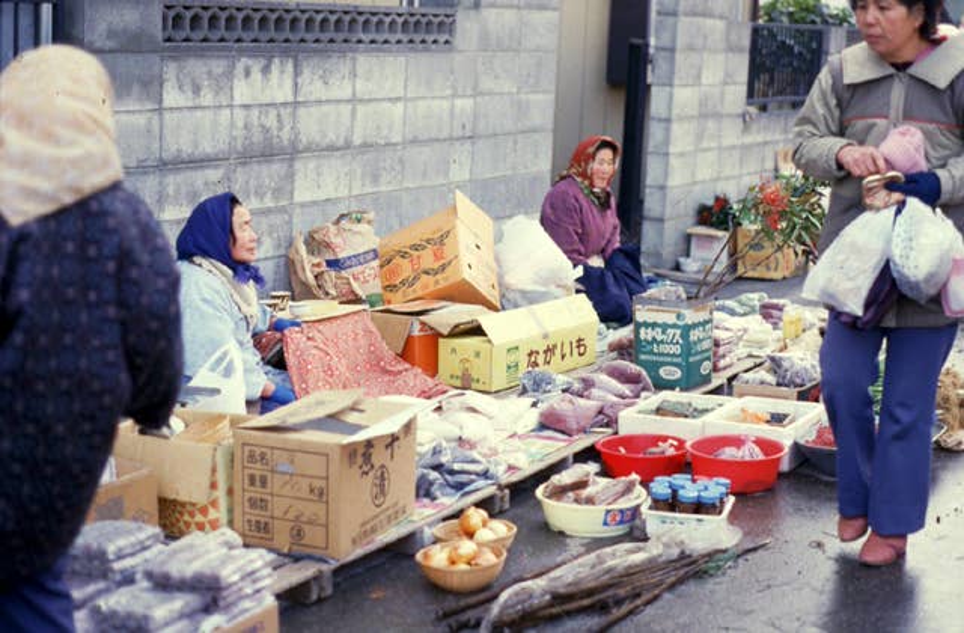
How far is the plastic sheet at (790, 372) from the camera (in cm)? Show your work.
Edge pixels: (769, 369), (819, 369)
Actual span ~ 26.0 cm
Span in pixels = 819 - 769 = 50 px
Focal length ~ 1570 px
Depth = focal length * actual span / span in pixels = 1570 * 26.0 / 50 = 816.4 cm
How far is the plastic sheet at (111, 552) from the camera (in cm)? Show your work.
Edge pixels: (74, 542), (165, 541)
Actual span ~ 26.4 cm
Span in pixels = sqrt((165 - 74)**2 + (542 - 541)**2) = 91 px
Depth = focal length * actual span / span in pixels = 1570 * 26.4 / 91 = 455.5 cm
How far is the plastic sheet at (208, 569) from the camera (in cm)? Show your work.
Edge pixels: (145, 569), (271, 569)
Actual span ~ 36.3 cm
Span in pixels = 271 - 145 = 126 px
Depth = focal length * actual span / span in pixels = 1570 * 36.3 / 126 = 452.3 cm
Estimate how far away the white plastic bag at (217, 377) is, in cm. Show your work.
Edge pixels: (230, 341), (230, 414)
Actual span ~ 28.4 cm
Span in pixels = 414 - 341 = 73 px
Depth = focal length * actual span / span in pixels = 1570 * 28.4 / 73 = 610.8 cm
